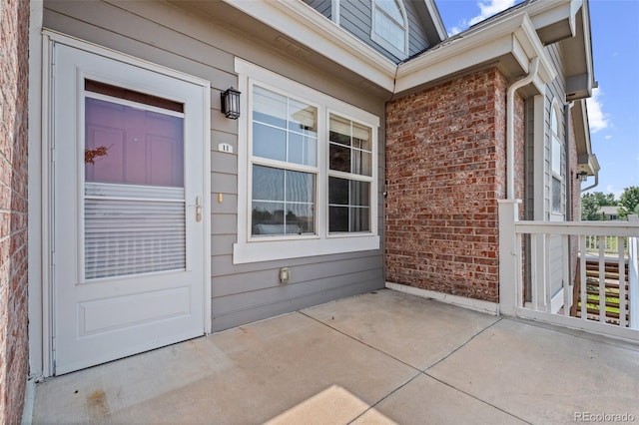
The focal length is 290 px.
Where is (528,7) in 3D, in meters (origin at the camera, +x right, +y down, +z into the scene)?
(2.33, -2.29, 3.22)

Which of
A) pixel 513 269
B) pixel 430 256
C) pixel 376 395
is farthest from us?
pixel 430 256

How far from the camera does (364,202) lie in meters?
4.25

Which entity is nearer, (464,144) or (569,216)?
(464,144)

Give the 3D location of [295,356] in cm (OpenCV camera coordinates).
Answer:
(-19, 113, 226)

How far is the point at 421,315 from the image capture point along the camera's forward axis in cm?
320

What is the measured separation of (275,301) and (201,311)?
2.58 ft

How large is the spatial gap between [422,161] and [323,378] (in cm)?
306

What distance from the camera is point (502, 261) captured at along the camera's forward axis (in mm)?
3330

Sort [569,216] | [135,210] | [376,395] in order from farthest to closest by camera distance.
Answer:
[569,216], [135,210], [376,395]

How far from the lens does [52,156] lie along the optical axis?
195cm

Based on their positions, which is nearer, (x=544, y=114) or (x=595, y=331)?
(x=595, y=331)

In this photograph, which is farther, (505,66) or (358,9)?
(358,9)

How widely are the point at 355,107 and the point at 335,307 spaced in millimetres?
2662

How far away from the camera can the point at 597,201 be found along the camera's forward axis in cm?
4331

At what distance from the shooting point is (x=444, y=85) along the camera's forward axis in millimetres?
3764

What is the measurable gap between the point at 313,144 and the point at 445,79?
1.90 meters

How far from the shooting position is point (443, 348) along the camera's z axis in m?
2.42

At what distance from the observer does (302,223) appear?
348 centimetres

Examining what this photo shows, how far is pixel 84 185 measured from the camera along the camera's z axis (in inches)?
81.8

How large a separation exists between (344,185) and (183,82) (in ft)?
7.37

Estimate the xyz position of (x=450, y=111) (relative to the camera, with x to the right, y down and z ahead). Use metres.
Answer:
(1.68, -1.30, 3.71)

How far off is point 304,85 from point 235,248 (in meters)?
2.04
